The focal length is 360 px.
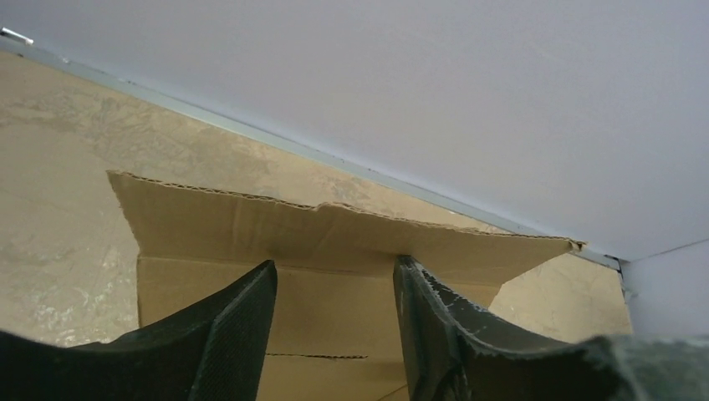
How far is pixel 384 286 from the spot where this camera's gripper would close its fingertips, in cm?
3.5

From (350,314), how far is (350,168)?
43.0cm

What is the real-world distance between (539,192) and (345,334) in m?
0.550

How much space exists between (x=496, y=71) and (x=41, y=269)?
0.555m

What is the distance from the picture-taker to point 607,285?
0.711 meters

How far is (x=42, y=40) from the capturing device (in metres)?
0.485

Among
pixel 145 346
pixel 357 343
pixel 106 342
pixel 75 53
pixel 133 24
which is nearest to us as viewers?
pixel 145 346

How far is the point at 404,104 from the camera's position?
498 mm

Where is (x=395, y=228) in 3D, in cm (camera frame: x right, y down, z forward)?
(1.3, 0.9, 13.1)

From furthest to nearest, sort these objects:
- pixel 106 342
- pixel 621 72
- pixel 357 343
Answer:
pixel 621 72, pixel 106 342, pixel 357 343

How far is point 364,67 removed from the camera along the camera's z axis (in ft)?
1.493

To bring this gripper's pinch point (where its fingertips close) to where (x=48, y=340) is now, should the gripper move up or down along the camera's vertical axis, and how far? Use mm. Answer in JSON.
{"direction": "down", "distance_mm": 111}

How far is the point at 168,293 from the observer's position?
15.0cm

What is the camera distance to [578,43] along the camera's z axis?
39.1 cm

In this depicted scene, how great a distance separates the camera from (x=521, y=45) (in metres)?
0.403

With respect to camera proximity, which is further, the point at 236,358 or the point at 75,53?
the point at 75,53

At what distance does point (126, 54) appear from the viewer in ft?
1.591

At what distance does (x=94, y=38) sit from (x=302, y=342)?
523mm

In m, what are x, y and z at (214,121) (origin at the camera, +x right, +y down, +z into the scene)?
(-0.216, -0.122, 0.529)

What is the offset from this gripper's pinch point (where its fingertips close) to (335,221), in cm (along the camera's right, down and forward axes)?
(-0.1, -1.8, -2.2)

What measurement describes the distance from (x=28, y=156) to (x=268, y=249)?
45.0cm

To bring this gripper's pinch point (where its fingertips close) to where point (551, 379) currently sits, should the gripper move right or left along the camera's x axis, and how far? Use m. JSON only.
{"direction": "right", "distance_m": 0.028}

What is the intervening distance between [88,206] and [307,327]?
38.4 cm

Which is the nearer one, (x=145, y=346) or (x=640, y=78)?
(x=145, y=346)

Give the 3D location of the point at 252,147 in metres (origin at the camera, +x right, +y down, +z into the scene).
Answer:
(-0.161, -0.084, 0.534)

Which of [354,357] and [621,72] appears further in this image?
[621,72]

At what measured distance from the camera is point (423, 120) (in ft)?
1.705
